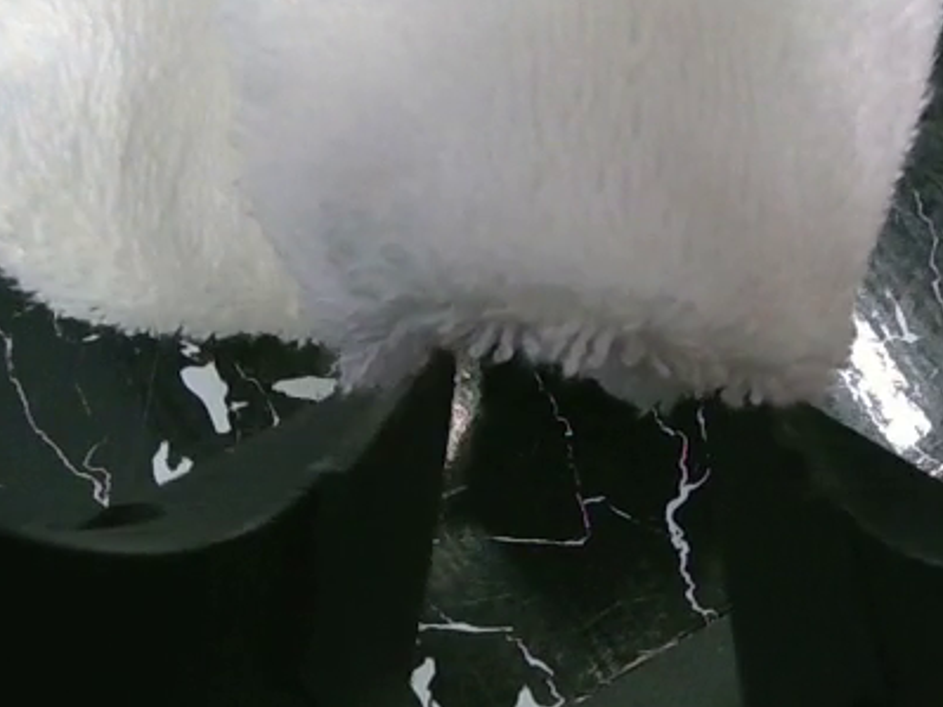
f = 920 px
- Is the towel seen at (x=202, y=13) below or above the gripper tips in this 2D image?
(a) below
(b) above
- (b)
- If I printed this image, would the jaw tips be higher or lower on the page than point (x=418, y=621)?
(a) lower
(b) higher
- (b)
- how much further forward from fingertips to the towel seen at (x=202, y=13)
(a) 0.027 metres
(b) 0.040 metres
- (a)
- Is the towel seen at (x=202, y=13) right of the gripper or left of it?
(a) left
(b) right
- (a)
